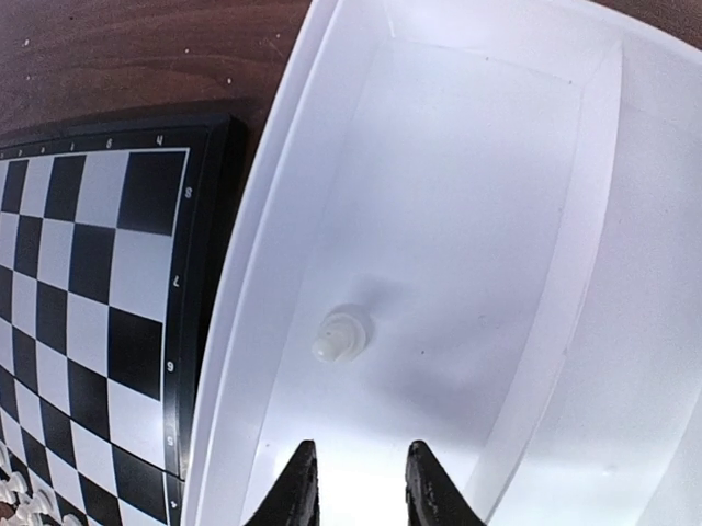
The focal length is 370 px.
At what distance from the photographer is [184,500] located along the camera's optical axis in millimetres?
90

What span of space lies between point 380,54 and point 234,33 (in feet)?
0.233

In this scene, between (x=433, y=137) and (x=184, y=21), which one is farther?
(x=184, y=21)

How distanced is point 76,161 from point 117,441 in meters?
0.129

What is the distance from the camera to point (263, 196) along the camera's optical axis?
0.089m

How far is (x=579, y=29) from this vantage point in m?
0.078

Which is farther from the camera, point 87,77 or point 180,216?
point 87,77

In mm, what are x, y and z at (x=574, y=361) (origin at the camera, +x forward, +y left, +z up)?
(105, -71, -33)

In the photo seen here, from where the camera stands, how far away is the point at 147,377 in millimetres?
123

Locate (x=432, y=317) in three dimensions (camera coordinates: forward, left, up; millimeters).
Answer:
(116, -24, -18)

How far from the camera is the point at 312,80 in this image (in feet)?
0.284

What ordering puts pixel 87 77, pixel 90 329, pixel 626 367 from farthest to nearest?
1. pixel 87 77
2. pixel 90 329
3. pixel 626 367

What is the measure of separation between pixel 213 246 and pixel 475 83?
107 millimetres

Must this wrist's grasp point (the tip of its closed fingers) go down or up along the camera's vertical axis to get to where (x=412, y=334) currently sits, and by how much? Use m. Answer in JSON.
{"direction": "up", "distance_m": 0.031}

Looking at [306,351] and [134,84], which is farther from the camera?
[134,84]

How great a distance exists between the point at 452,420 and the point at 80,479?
188 millimetres

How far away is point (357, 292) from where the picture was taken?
120mm

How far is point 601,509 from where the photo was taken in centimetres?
9.8

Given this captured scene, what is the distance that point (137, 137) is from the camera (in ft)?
0.419

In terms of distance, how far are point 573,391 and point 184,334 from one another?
0.135m

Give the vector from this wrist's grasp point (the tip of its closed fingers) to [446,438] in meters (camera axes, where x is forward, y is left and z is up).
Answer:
(0.021, -0.029, -0.006)

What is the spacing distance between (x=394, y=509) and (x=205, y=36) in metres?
0.214

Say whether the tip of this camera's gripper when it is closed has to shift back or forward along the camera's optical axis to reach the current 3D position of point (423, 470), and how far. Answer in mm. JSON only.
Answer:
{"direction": "back", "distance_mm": 17}

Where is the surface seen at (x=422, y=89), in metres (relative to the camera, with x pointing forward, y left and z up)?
(0.118, -0.023, 0.059)

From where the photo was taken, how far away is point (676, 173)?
0.098 meters

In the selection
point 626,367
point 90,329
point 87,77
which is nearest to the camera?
point 626,367

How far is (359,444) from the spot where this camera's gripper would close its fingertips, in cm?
2.8
